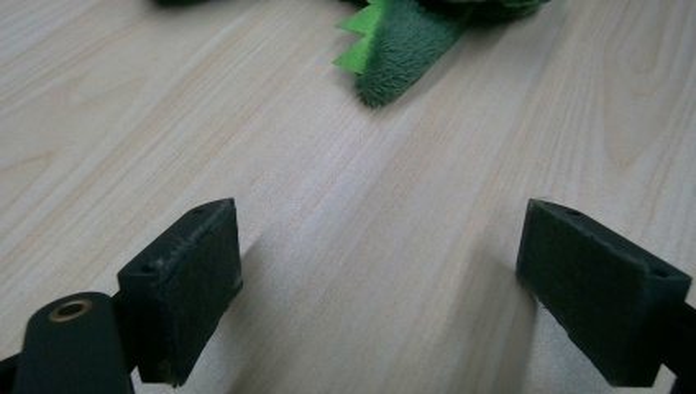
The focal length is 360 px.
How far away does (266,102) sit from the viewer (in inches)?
5.24

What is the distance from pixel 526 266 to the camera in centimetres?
9.5

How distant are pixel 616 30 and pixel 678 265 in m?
0.106

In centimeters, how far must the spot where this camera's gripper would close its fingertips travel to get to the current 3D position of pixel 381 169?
1.8

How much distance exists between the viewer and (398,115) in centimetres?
13.0

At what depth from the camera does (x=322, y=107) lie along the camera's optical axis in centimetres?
13.2

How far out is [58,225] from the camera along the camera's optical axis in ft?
0.360

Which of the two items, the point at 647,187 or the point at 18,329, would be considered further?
the point at 647,187

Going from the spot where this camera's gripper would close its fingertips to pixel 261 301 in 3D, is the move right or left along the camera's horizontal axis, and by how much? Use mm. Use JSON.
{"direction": "left", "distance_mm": 34}

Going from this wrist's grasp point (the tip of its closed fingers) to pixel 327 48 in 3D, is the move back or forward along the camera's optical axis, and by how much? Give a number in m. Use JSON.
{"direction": "forward", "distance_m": 0.034}

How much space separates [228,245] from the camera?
0.274ft

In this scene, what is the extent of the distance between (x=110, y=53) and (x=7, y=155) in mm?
55

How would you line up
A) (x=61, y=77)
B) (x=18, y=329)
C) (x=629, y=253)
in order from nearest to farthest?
1. (x=629, y=253)
2. (x=18, y=329)
3. (x=61, y=77)

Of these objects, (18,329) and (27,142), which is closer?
(18,329)

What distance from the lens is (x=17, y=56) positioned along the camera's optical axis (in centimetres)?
14.5

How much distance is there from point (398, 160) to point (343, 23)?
0.203ft

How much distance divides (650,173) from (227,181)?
0.141m

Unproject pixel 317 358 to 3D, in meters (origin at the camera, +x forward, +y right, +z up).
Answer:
(0.093, -0.008, -0.042)

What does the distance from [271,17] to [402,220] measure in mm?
110

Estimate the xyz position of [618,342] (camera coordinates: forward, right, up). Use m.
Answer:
(0.061, 0.047, -0.025)

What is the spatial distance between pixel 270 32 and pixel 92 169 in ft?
0.286

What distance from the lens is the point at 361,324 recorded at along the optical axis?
0.097 metres

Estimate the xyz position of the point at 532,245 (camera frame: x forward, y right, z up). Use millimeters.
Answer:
(84, 44, -11)

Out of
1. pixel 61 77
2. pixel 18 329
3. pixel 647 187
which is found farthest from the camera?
pixel 61 77

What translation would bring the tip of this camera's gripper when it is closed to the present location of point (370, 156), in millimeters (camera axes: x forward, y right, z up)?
(8, -2, 21)

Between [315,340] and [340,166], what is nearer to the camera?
[315,340]

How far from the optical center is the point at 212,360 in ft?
0.303
